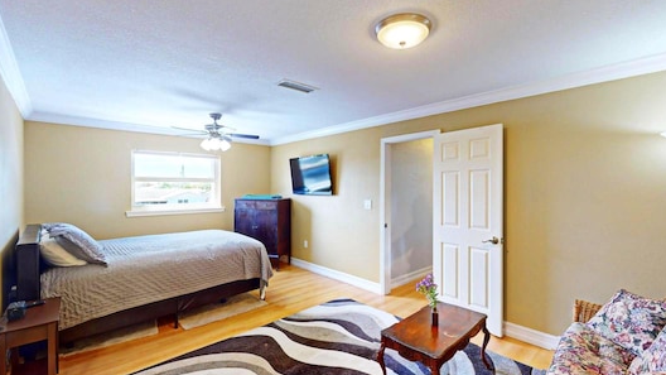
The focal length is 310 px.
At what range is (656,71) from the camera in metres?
2.17

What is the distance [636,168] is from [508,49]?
4.47ft

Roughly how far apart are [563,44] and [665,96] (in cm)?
94

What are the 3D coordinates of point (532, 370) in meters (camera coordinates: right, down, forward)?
(1.54, 1.41, 2.33)

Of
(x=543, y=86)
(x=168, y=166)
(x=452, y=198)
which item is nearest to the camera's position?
(x=543, y=86)

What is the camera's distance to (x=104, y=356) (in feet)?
8.81

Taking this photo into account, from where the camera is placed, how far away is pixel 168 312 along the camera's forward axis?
3.17m

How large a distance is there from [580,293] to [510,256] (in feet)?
1.95

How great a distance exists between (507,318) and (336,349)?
1.67 metres

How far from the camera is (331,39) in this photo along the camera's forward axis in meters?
2.01

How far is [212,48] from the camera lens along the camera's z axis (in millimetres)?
2185

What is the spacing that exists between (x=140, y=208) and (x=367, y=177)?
348cm

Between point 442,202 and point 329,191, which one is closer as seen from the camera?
point 442,202

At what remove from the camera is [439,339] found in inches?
76.4

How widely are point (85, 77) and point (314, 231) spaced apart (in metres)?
3.47

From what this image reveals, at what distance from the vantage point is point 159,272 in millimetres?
3114

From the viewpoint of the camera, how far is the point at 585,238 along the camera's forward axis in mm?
2491

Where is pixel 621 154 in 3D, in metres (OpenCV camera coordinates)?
(2.24, -0.25, 2.32)

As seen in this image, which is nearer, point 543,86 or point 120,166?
point 543,86

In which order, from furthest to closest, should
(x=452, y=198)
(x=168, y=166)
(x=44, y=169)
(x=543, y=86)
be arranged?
(x=168, y=166) → (x=44, y=169) → (x=452, y=198) → (x=543, y=86)

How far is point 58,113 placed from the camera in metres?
4.10

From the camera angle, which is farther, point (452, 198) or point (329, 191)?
point (329, 191)

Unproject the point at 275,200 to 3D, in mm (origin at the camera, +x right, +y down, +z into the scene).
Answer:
(-957, 214, 5345)
